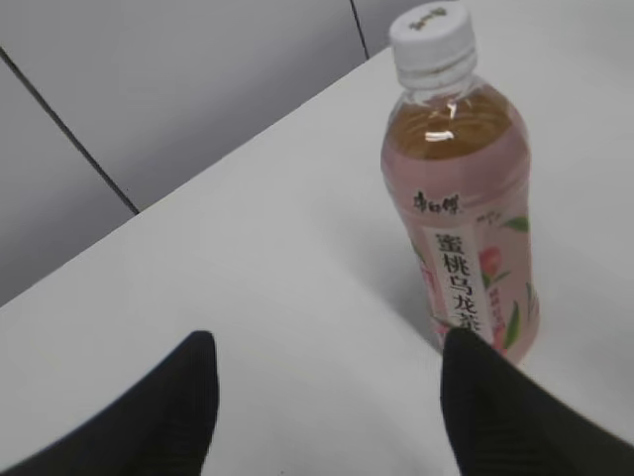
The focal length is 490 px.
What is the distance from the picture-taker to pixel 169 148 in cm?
62.6

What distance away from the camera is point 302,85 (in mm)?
686

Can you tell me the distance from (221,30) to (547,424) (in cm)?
59.4

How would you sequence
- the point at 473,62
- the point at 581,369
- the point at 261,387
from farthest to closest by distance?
the point at 261,387 → the point at 581,369 → the point at 473,62

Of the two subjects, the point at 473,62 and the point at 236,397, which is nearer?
the point at 473,62

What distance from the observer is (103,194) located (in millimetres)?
611

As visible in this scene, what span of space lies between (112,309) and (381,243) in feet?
0.828

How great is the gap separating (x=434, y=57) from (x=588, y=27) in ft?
1.367

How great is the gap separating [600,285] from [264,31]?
48.4cm

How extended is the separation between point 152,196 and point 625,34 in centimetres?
56.0

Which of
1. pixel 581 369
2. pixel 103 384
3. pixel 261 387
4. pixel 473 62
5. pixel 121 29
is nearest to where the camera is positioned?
pixel 473 62

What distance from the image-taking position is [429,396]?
0.297 meters

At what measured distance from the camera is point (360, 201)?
43.3 cm

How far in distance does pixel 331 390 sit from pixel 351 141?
263 millimetres

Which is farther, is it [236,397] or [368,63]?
[368,63]

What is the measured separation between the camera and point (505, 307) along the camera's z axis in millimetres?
254

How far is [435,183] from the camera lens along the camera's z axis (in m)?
0.196

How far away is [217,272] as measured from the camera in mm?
433

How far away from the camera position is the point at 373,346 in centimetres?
33.2

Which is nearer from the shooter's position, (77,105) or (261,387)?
(261,387)

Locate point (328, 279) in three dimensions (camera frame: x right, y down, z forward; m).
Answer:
(0.009, 0.046, 0.385)

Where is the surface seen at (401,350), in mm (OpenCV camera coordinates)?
(56, 85, 323)

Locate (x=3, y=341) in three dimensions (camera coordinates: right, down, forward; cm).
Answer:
(-29.9, 11.4, 46.8)
